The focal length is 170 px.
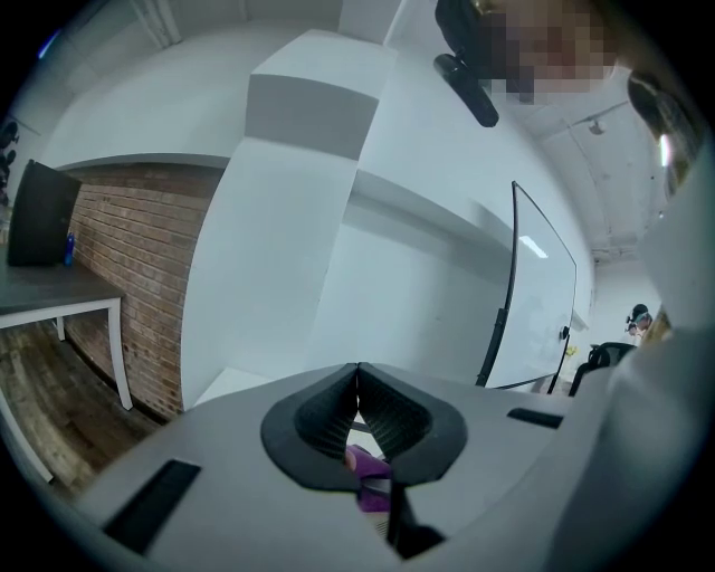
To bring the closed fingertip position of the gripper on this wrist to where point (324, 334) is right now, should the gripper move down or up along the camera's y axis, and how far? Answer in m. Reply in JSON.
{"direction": "down", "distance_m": 0.153}

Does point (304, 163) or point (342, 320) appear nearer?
point (304, 163)

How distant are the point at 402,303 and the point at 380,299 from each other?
0.107 meters

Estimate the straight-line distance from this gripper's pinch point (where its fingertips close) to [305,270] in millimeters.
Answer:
383

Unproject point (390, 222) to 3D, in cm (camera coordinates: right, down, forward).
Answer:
(14.3, -26.3, 70.0)

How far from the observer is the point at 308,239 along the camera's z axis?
0.451 metres

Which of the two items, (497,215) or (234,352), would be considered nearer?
(234,352)

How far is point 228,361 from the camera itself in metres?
0.405

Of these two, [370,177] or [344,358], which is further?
[344,358]

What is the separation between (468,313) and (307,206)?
922 mm

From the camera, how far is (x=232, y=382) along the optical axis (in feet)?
1.132

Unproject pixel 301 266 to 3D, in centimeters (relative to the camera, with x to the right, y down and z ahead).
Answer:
(-15.4, -4.7, 44.8)

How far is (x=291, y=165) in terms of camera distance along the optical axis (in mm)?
430

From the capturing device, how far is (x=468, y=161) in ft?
2.066

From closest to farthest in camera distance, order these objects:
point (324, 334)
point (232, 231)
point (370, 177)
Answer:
point (232, 231) < point (370, 177) < point (324, 334)

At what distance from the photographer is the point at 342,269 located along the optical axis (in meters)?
0.664

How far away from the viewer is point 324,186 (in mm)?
454

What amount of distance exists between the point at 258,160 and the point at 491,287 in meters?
1.257

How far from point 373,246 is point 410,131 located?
534 millimetres

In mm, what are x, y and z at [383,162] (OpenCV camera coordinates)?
(94, -433, 525)

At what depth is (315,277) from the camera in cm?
45.7

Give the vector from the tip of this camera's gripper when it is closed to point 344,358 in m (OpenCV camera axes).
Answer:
(-0.062, 0.263, 0.569)

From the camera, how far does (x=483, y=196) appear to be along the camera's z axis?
0.644 meters

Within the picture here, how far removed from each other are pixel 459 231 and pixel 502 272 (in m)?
0.487

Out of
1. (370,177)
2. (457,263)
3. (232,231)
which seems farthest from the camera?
(457,263)

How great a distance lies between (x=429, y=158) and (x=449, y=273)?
0.536 m

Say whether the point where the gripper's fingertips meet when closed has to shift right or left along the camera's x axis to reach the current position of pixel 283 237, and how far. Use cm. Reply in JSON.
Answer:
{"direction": "left", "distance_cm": 21.3}
